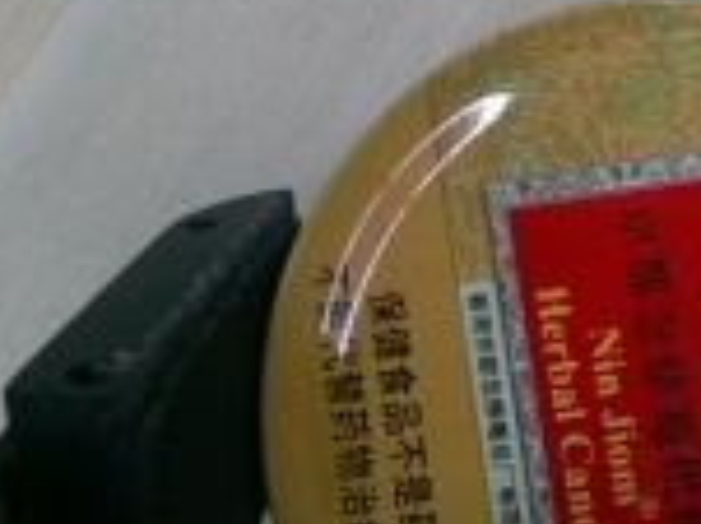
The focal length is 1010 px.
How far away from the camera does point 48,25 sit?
0.475 ft

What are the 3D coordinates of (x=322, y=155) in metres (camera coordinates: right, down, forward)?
(-0.003, -0.014, 0.137)

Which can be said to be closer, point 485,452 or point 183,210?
point 485,452

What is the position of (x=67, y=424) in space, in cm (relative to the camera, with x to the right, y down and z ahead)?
(-1.7, 1.0, 7.0)

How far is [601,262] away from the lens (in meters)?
0.074

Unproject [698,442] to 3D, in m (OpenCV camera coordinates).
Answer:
(0.026, 0.014, 0.072)

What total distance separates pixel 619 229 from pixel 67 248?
3.42 inches

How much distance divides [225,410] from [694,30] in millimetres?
47

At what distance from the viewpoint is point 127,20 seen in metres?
0.143

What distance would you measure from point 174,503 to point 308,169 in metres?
0.069

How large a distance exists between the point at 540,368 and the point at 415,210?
1.5 cm

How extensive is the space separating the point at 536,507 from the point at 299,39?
8.4cm

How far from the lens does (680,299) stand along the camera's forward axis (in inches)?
2.88

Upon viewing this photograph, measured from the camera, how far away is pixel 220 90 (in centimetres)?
14.0

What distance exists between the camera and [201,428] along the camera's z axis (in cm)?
7.9

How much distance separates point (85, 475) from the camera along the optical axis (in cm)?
7.0

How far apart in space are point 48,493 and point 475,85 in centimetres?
4.0

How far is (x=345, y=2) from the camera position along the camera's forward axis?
0.139 m

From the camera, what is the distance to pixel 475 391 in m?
0.075
